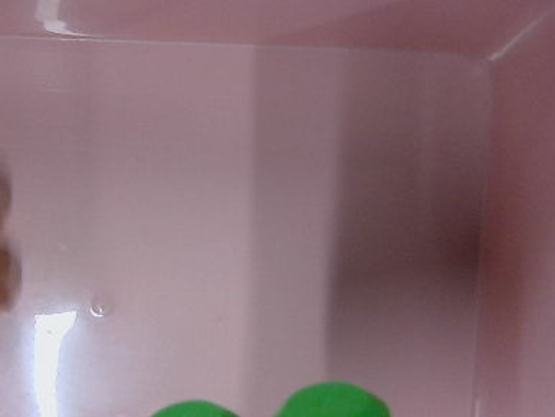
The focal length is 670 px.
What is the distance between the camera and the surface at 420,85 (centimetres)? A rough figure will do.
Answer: 28 centimetres
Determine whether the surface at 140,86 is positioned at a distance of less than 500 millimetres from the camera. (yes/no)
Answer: yes
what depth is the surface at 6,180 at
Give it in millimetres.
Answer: 279 millimetres
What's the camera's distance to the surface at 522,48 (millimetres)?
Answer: 249 millimetres
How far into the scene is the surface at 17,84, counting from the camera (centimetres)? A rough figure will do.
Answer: 28 centimetres
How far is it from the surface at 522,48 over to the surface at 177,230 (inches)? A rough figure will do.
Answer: 6 inches
